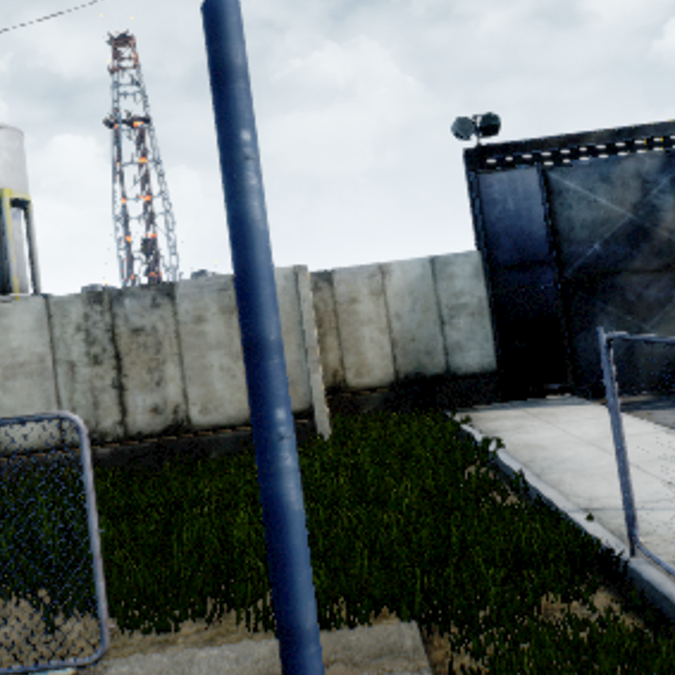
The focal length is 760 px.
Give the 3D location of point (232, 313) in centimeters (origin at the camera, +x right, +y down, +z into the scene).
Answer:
(-207, -53, 1476)

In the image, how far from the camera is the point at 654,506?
30.1 feet

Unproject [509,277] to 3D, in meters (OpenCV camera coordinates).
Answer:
(4.02, -1.50, 18.18)

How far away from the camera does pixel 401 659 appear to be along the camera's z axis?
6.17 m

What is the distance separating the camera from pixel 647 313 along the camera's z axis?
18.4 meters

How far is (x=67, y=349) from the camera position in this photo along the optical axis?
1471cm

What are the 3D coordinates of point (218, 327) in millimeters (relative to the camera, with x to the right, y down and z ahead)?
(-2343, -251, 14773)

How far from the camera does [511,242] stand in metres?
18.1

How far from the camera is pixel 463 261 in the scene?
1813 centimetres

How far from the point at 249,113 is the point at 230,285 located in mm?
9487

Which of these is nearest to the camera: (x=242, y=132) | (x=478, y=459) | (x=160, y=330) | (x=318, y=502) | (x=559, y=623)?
(x=242, y=132)

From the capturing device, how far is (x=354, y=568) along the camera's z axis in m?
7.83

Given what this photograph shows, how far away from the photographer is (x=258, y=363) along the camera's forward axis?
5.42 meters

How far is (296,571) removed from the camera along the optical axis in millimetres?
5494

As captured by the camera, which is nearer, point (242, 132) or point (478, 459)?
point (242, 132)

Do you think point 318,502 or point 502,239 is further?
point 502,239

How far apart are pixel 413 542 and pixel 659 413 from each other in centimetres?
931

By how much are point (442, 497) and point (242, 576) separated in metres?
2.94

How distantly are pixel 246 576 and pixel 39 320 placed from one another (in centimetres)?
847

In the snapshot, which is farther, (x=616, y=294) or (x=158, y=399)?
(x=616, y=294)

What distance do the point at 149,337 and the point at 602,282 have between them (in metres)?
10.7

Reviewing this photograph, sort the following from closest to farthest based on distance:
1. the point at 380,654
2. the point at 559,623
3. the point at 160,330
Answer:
the point at 380,654
the point at 559,623
the point at 160,330

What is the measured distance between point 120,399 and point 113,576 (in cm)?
615
